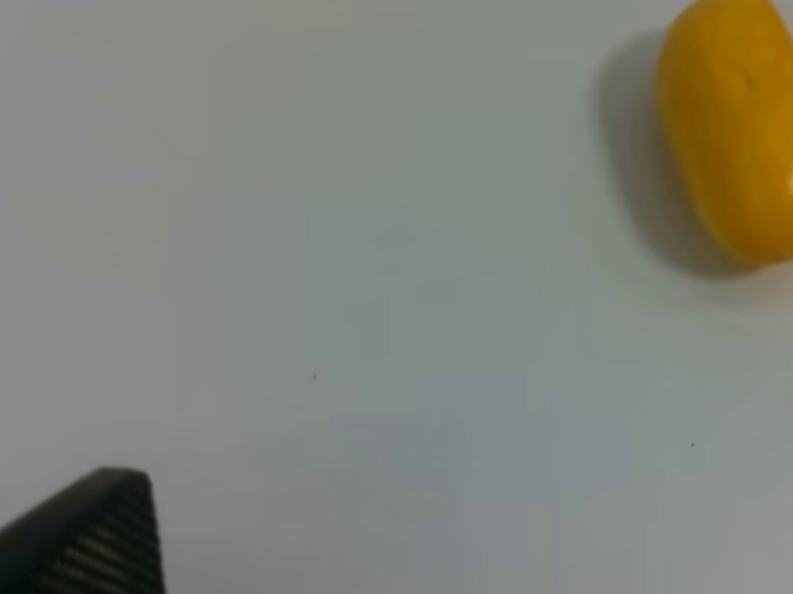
Determine the axial distance between the fingertips and the mango at column 757, row 138.
Answer:
About 0.246 meters
Do we move right or left to line up with the mango at column 757, row 138?
Answer:
Right
